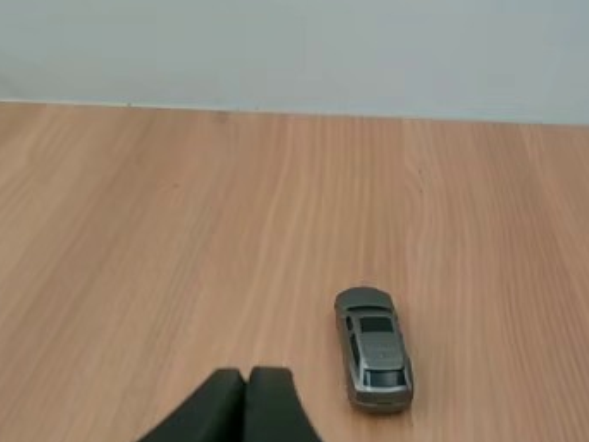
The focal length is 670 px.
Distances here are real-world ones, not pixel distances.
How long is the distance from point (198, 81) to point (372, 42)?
0.421 ft

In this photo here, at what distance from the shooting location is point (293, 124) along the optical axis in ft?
1.553

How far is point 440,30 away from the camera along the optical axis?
0.442 metres

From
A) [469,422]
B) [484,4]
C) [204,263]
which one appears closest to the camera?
[469,422]

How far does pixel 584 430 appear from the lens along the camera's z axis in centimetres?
26.1

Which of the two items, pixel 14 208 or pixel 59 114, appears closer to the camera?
pixel 14 208

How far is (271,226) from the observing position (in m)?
0.376

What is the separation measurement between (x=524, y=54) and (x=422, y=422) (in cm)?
28.5

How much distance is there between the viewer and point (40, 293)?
334mm

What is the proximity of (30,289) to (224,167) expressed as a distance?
0.143 meters

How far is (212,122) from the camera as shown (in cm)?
47.7

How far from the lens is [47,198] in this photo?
0.402 meters

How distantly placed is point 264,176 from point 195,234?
0.069m

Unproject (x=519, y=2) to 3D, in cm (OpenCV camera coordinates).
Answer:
(14.7, -14.3, 42.6)

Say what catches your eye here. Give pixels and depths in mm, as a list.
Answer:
- small grey car (372,346): 272 mm

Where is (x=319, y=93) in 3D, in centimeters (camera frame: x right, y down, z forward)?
(1.8, -9.2, 47.9)

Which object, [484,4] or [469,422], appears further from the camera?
[484,4]

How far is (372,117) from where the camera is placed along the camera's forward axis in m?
0.480
